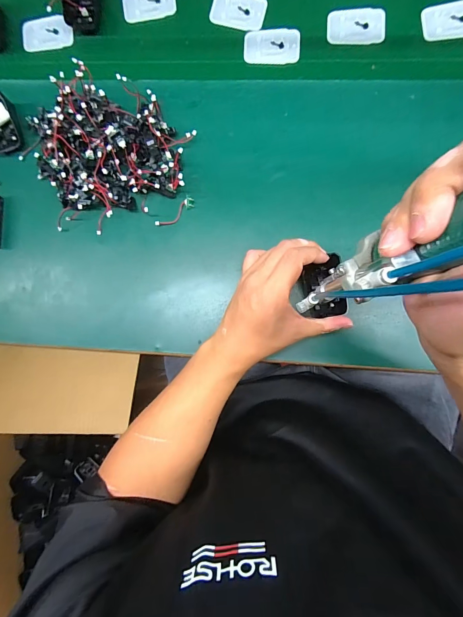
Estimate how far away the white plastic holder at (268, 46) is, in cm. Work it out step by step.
Edges: (243, 46), (300, 46)
Real size ≈ 7.1 cm
Apparent size = 300 - 243 = 57 px
Focal length ≈ 320 px
Depth = focal length · real size / apparent size = 320 · 7.1 / 57 = 39.9 cm
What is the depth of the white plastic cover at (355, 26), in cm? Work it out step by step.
Edges: (326, 27), (385, 26)
Real size ≈ 7.3 cm
Apparent size = √((385 - 326)² + (27 - 26)²) = 59 px
Depth = focal length · real size / apparent size = 320 · 7.3 / 59 = 39.6 cm
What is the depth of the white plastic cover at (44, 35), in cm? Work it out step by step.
Edges: (21, 33), (73, 33)
Real size ≈ 6.9 cm
Apparent size = 73 - 21 = 52 px
Depth = focal length · real size / apparent size = 320 · 6.9 / 52 = 42.5 cm
